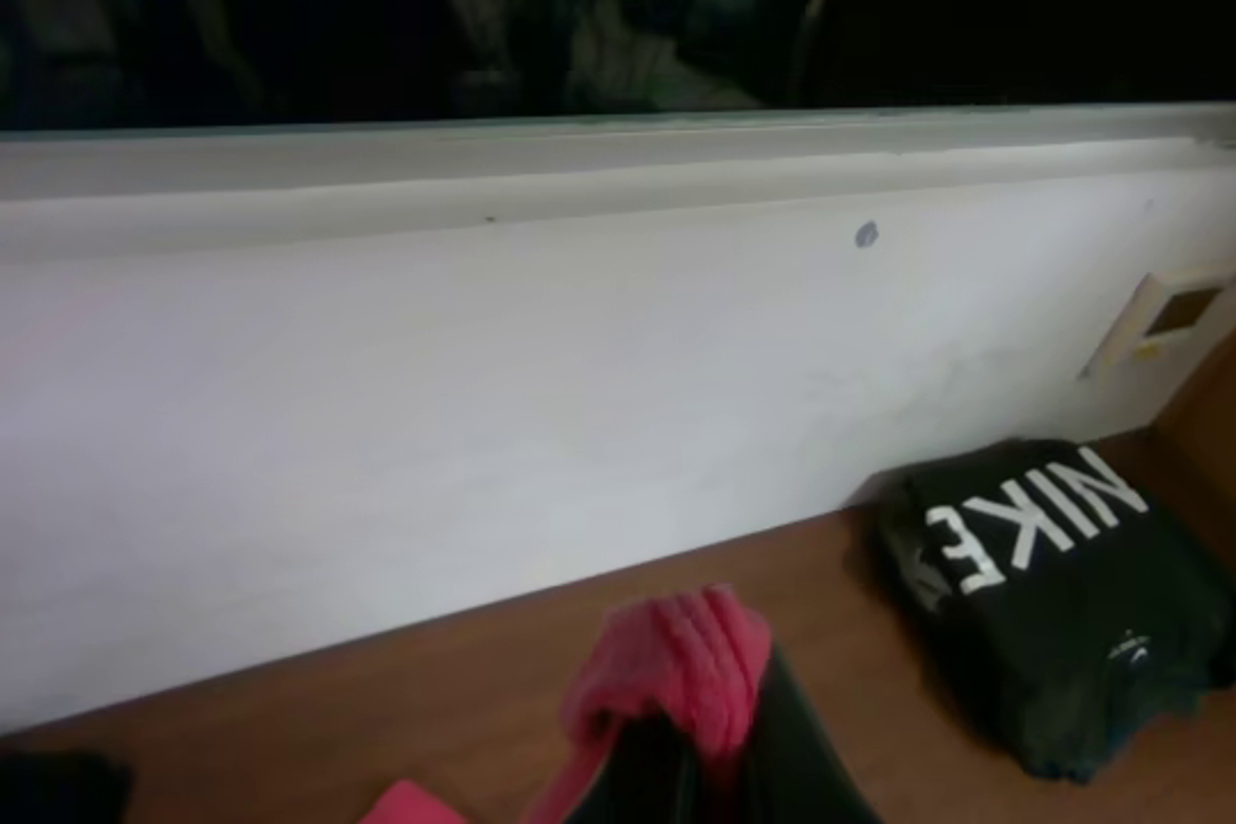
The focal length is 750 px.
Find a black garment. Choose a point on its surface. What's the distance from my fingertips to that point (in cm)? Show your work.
Where the fingertips would meet: at (722, 676), depth ≈ 9.5 cm
Black garment: at (1081, 609), depth ≈ 62.0 cm
Forward = object depth - fingertip depth = 62.0 - 9.5 = 52.5 cm
Right of the fingertips ≈ 29.6 cm
Down from the fingertips ≈ 13.1 cm
Total distance = √(forward² + right² + down²) = √(52.5² + 29.6² + 13.1²) = 61.7 cm
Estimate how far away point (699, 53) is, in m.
0.413
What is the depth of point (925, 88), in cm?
48.8
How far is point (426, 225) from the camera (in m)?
0.358
